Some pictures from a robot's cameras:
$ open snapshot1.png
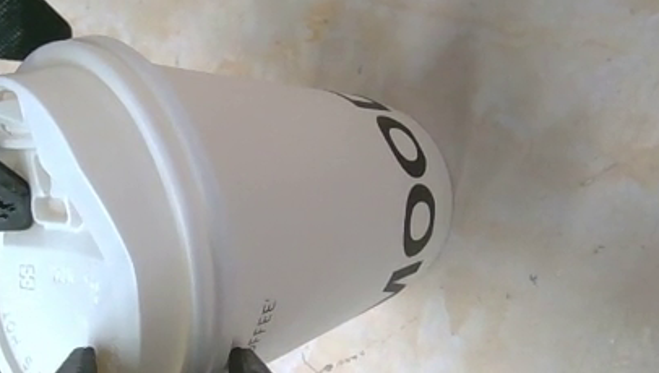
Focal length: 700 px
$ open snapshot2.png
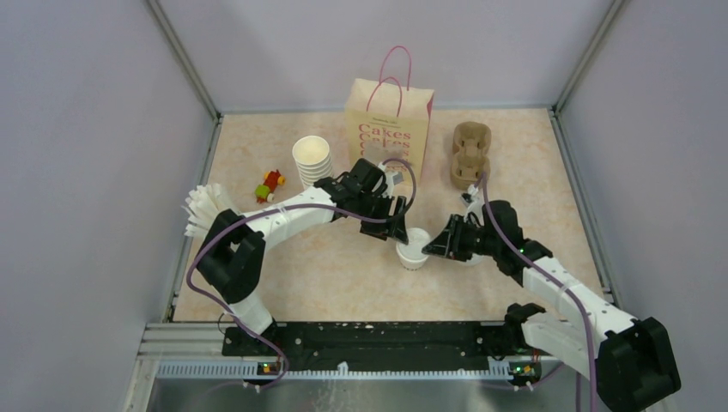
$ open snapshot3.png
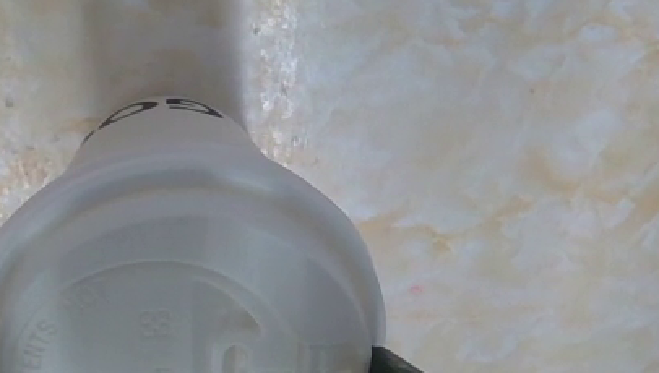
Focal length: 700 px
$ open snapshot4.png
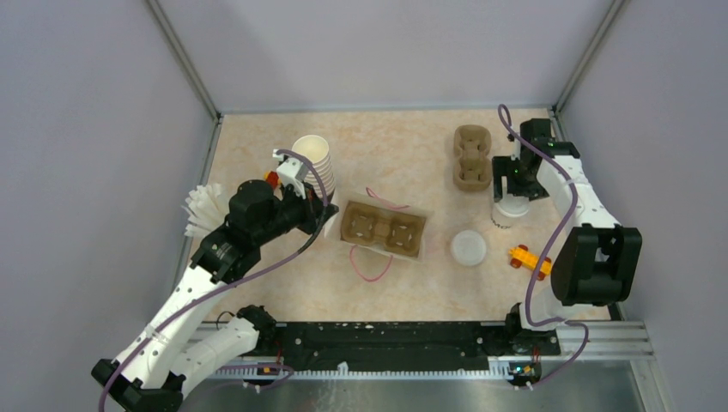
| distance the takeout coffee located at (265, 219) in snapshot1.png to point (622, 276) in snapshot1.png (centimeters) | 10.1 |
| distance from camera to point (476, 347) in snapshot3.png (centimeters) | 30.3 |
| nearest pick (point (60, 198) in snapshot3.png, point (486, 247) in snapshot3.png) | point (60, 198) in snapshot3.png |
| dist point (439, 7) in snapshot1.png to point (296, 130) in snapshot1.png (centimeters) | 7.7 |
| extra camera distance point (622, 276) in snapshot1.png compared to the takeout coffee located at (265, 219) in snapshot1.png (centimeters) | 5.3 |
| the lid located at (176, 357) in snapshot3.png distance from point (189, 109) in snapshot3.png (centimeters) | 11.3 |
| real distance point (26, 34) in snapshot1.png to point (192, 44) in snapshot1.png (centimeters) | 8.5 |
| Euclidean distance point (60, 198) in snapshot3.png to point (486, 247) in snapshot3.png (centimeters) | 19.6 |
